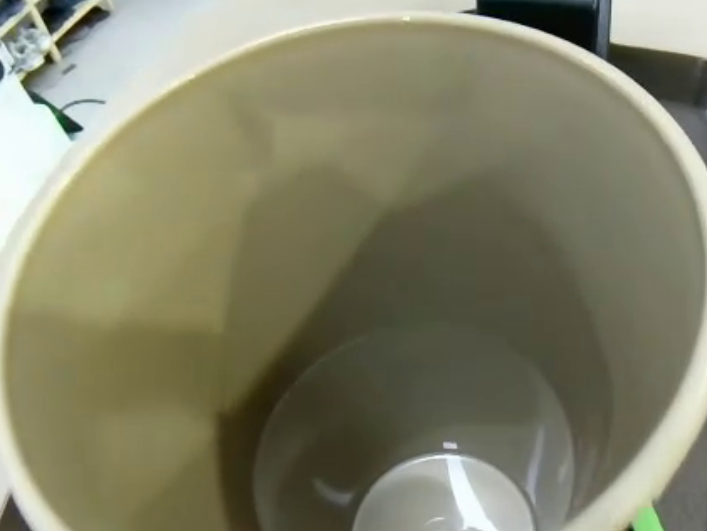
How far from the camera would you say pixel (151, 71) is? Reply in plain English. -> The camera is separated from pixel (151, 71) by 44.9 centimetres.
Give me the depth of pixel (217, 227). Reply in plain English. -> Pixel (217, 227) lies at roughly 13.8 centimetres from the camera.
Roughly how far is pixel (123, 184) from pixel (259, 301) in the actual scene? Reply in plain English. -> From pixel (123, 184) to pixel (259, 301) it is 4.8 centimetres.
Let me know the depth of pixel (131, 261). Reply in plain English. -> Pixel (131, 261) has a depth from the camera of 12.4 centimetres.
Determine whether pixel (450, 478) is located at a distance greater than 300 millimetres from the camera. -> No
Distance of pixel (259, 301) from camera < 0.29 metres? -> Yes
